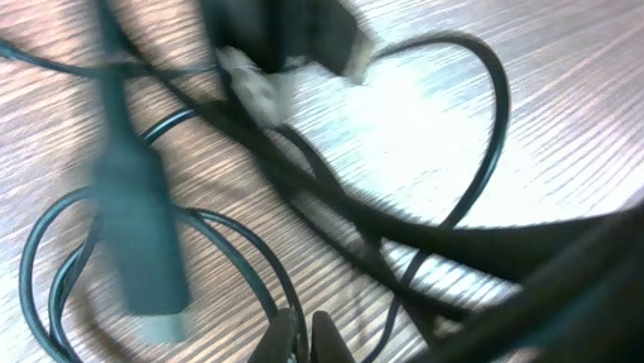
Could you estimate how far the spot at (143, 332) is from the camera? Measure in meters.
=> approximately 0.174 meters
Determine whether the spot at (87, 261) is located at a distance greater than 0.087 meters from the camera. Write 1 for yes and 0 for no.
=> 1
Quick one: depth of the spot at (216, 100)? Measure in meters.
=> approximately 0.193 meters
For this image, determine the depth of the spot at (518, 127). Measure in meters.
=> approximately 0.287 meters
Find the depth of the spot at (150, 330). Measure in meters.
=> approximately 0.176 meters
